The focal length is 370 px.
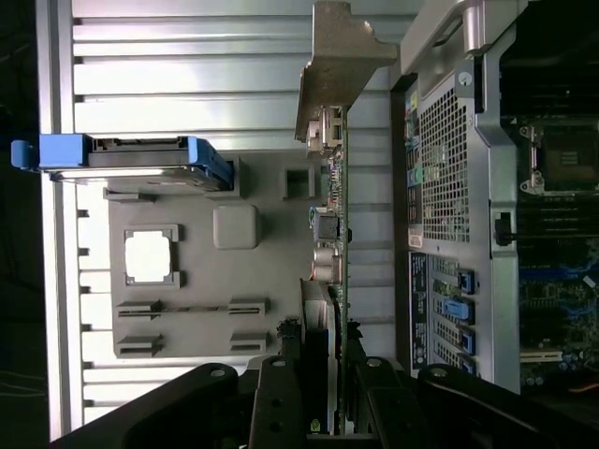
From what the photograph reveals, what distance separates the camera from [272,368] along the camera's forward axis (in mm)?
107

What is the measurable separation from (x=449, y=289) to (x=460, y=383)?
0.224 meters

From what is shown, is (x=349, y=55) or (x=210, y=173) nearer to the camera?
(x=349, y=55)

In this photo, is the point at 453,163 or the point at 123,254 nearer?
the point at 453,163

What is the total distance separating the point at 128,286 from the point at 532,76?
455mm

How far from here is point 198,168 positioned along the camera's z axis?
0.793 ft

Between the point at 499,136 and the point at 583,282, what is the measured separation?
9.79 inches

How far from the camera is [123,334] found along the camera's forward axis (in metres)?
0.377

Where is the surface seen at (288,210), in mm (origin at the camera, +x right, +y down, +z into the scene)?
(-10, -20, 380)

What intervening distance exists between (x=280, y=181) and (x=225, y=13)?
19.4cm

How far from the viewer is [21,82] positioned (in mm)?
1217

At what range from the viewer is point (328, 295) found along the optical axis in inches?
5.52

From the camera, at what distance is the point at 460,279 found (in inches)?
9.95

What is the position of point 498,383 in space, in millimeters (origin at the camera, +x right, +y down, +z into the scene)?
(120, 93, 220)

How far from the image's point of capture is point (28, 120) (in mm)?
1216

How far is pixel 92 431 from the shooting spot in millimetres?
75

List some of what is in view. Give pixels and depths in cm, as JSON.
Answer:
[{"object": "long silver bracket", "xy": [332, 56], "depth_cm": 10.9}, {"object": "grey holder tray", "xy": [253, 282], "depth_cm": 38.0}, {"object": "hard drive", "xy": [130, 154], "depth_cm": 22.8}, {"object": "open computer case", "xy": [449, 168], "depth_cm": 27.3}]

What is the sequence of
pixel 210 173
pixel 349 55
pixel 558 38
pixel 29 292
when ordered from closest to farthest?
pixel 349 55 < pixel 210 173 < pixel 558 38 < pixel 29 292
